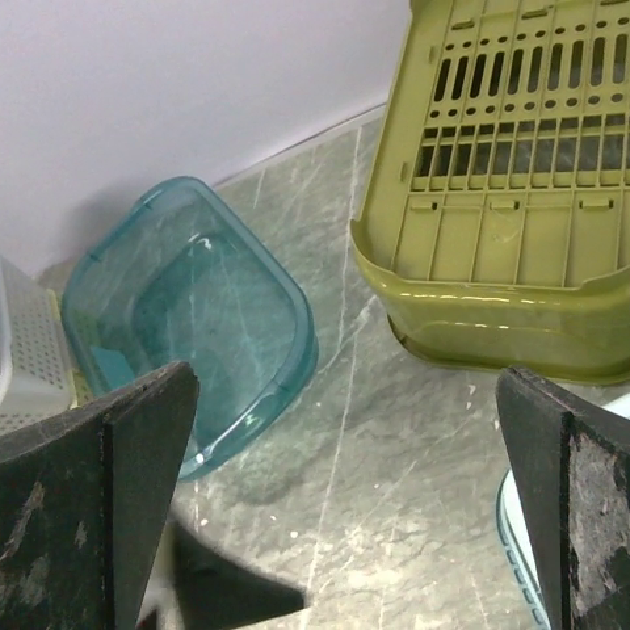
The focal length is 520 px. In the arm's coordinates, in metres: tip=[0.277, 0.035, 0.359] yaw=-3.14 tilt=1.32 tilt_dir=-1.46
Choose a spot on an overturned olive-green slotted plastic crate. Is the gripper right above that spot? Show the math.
Overturned olive-green slotted plastic crate: pixel (525, 196)
Spot straight below the gripper: (520, 482)
Error right in the picture ≈ 0.044 m
Error up in the picture ≈ 0.186 m
Picture right, in the arm's axes = (cos(yaw), sin(yaw)) = (cos(-3.14), sin(-3.14)) = (-1.000, -0.002)
Picture up, in the arm's axes = (-sin(yaw), cos(yaw)) = (0.002, -1.000)
Move = error right · picture right + error up · picture up = 0.044 · (-1.000, -0.002) + 0.186 · (0.002, -1.000) = (-0.044, -0.186) m
Goal = tip + move = (0.277, 0.035) + (-0.044, -0.186) = (0.233, -0.151) m
Length of the move = √((-0.044)² + (-0.186)²) = 0.191 m
Lined up (within 0.02 m)? 0.191 ≥ 0.02, so no
